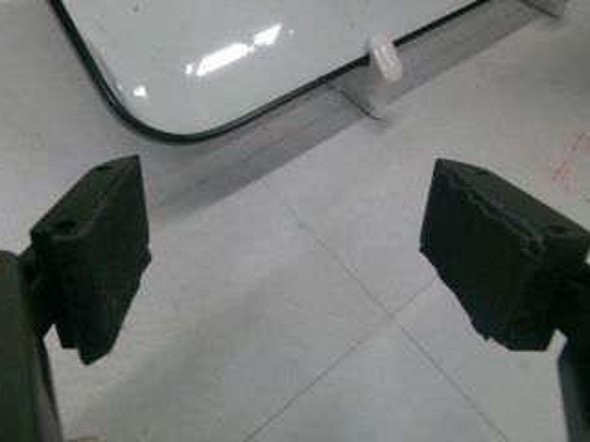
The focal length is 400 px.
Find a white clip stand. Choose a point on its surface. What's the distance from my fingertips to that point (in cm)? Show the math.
Where the fingertips would meet: at (279, 203), depth ≈ 10.8 cm
White clip stand: at (365, 83), depth ≈ 19.0 cm
Ahead = object depth − fingertip depth = 19.0 − 10.8 = 8.2 cm
Right of the fingertips ≈ 4.5 cm
Down from the fingertips ≈ -6.1 cm
Distance = √(ahead² + right² + down²) = √(8.2² + 4.5² + (-6.1)²) = 11.2 cm
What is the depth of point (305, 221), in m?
0.17
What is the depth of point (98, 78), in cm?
13.4
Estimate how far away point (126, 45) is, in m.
0.14
